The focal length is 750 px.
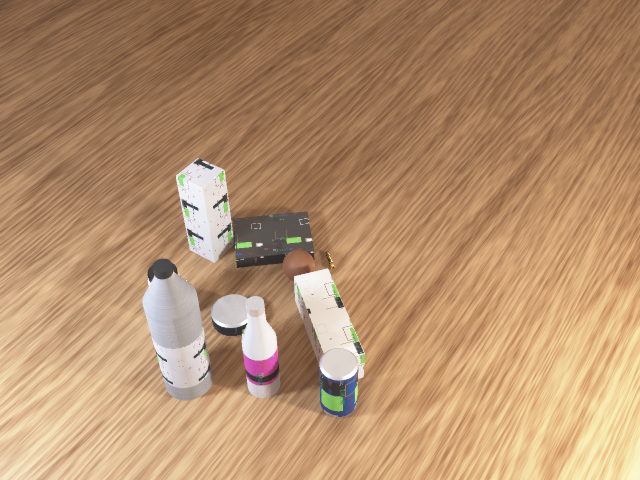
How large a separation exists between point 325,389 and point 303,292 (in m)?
0.225

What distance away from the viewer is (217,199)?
1.501m

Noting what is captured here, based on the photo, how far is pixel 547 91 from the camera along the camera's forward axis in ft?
6.653

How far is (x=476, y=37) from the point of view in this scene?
7.320ft

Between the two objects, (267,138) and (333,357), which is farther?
(267,138)

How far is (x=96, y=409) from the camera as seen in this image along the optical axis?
1.340m

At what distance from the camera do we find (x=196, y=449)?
1.282 m

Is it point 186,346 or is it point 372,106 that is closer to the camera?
point 186,346

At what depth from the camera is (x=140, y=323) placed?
147.7 cm

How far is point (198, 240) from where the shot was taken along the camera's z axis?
1571 millimetres

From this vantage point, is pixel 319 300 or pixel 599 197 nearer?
pixel 319 300

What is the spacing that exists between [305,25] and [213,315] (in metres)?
1.179

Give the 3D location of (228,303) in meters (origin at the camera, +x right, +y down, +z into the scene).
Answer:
(-0.179, 0.125, 1.466)

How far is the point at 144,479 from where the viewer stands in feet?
4.081

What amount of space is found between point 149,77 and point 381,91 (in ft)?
2.137

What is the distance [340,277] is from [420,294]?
0.555 ft

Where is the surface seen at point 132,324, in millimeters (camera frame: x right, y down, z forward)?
(-370, 167, 1476)
